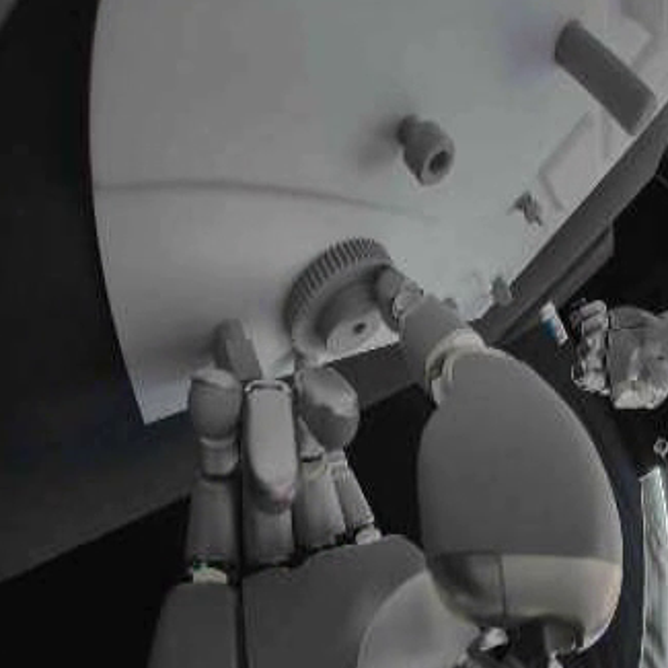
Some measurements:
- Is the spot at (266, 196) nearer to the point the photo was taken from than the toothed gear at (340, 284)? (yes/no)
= yes
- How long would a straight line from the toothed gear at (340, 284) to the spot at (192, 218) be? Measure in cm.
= 6.3
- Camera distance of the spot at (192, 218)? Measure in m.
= 0.074
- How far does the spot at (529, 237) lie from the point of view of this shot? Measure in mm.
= 224
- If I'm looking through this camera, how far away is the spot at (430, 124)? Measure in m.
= 0.064
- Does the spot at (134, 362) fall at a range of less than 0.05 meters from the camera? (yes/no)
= no
